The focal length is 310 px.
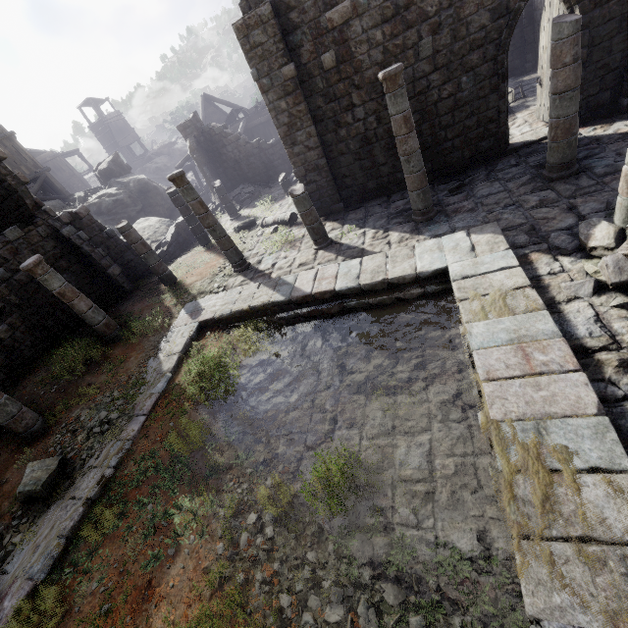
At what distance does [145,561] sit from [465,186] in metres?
12.2

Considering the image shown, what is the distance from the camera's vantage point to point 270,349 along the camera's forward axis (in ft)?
27.5

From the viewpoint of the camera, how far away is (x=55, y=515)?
639 centimetres

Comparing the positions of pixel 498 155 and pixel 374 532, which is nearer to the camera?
pixel 374 532

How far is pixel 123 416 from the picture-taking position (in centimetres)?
802

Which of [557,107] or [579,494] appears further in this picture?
[557,107]

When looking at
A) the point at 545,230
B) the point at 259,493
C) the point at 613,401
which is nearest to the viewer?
the point at 613,401

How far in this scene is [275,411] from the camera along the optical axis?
6742 millimetres

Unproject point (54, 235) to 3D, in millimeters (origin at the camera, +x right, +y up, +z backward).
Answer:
(-9957, 3031, -12047)

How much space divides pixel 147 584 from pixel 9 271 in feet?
36.4

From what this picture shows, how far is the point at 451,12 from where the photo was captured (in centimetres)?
863

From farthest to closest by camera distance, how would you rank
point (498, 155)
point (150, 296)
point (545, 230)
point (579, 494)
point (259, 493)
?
point (150, 296), point (498, 155), point (545, 230), point (259, 493), point (579, 494)

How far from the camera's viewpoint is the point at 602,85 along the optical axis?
29.7 feet

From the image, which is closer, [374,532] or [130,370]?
[374,532]

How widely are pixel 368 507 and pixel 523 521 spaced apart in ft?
6.46

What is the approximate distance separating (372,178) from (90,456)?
12176 mm

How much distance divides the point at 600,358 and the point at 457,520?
10.1 feet

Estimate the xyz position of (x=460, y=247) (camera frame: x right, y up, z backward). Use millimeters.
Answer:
(3389, 1530, -7254)

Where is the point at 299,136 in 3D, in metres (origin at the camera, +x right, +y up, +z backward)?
(-0.50, 6.22, -11.03)

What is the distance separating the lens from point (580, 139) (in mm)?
9141

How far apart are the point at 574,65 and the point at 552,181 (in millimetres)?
2471

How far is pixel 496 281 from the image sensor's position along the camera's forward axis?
604cm

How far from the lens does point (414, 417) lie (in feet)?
17.5
